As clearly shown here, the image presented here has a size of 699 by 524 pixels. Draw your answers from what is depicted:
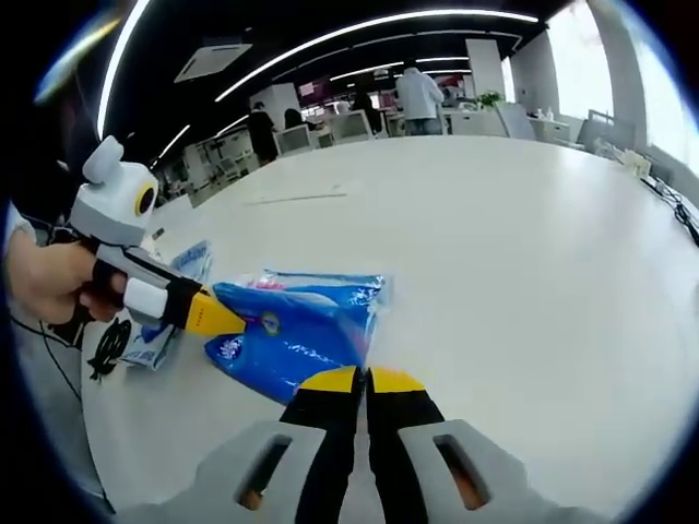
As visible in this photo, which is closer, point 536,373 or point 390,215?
point 536,373

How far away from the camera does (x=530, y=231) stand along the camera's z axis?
19.1 cm

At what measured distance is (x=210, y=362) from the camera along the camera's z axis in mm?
151

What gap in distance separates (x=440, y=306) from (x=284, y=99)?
6238 mm

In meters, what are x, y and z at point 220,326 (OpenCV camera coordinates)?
(-0.100, 0.043, 0.142)

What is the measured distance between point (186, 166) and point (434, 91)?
5.66 metres

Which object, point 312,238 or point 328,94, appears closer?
point 312,238

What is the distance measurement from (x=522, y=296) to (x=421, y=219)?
14.4cm

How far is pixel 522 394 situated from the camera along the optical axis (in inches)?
3.44

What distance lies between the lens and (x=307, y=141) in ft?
8.18

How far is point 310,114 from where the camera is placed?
2.95 metres

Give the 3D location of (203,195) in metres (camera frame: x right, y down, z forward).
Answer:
(-3.644, -1.674, 4.383)

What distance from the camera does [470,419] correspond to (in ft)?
0.29

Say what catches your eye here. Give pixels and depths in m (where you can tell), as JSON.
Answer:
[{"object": "pouch", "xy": [157, 341]}, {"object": "packet", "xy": [289, 333], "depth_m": 0.145}]

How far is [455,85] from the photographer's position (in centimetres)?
355.3

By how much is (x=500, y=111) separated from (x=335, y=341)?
1146 millimetres

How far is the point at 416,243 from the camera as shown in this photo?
0.22 m

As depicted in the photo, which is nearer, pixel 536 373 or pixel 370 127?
pixel 536 373
